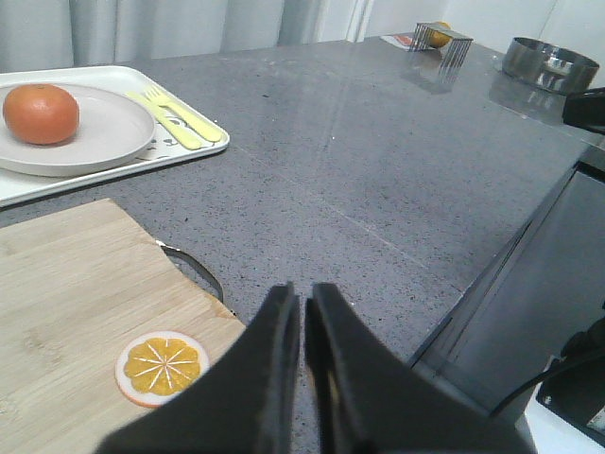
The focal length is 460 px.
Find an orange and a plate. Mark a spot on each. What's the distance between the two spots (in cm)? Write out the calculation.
Orange: pixel (41, 113), depth ≈ 47.3 cm
Plate: pixel (116, 128), depth ≈ 57.6 cm
Gap across the image ≈ 3.5 cm
Depth gap = 57.6 - 47.3 = 10.3 cm
Distance = √(gap across the image² + depth gap²) = √(3.5² + 10.3²) = 10.9 cm
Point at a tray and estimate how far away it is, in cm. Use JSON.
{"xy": [118, 79], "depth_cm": 69.2}
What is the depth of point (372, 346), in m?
0.09
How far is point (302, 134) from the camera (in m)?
0.69
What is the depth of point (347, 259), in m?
0.47
